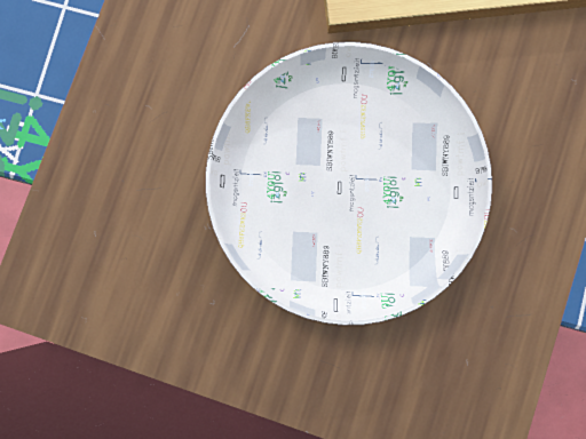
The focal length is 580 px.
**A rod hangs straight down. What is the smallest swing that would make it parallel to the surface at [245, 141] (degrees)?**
67°.

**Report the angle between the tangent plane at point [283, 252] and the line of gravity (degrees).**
90°.

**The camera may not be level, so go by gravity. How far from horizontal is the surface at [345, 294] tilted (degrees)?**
21°.

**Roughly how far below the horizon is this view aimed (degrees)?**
84°.

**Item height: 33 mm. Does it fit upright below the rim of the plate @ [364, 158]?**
No.

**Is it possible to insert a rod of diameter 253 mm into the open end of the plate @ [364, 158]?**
No.

